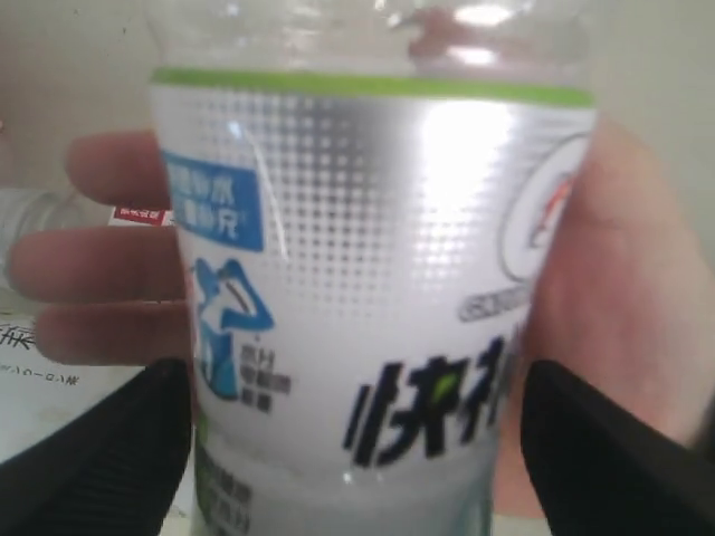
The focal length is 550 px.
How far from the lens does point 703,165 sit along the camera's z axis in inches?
9.63

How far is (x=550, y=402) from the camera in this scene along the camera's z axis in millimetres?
96

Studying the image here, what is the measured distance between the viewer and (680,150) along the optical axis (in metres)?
0.24

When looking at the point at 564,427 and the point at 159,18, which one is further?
the point at 159,18

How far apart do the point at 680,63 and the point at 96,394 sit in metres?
0.27

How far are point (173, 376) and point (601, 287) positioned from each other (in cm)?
9.0

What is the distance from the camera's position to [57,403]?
0.20m

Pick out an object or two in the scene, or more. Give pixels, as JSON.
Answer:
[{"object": "white-green bottle", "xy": [369, 258]}]

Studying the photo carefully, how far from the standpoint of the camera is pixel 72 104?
0.818 ft

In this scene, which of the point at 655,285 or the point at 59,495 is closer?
the point at 59,495

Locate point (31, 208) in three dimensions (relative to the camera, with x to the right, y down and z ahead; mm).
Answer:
(-123, -14, 212)

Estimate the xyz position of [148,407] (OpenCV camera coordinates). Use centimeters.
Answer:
(-3.3, 2.6, 8.9)

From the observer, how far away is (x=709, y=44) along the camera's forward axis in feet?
0.79

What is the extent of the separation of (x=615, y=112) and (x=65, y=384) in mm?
248

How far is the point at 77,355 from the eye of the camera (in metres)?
0.13

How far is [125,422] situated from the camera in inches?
3.26

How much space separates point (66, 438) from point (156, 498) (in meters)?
0.02

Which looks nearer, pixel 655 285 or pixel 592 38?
pixel 655 285
